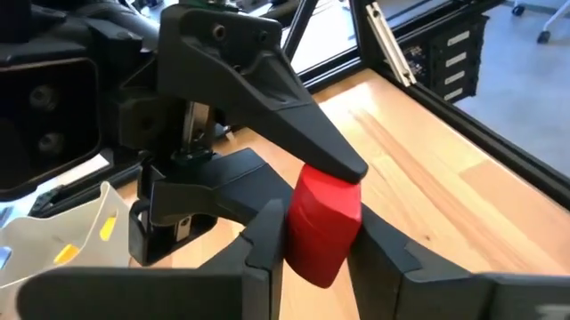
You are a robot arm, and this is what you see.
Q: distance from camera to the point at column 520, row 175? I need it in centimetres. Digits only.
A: 32.1
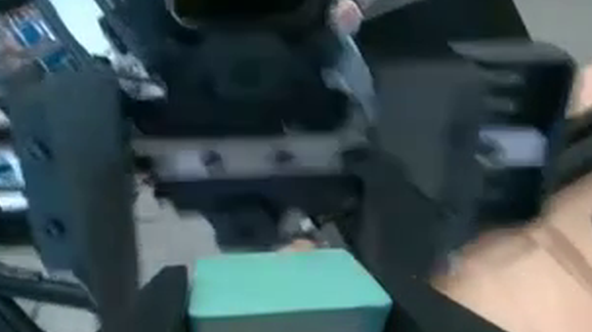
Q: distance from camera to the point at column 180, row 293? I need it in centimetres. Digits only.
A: 8.9
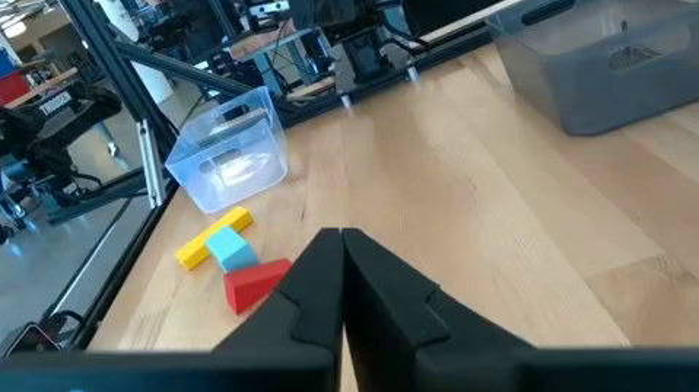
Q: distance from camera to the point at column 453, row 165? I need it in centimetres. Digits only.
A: 45.6
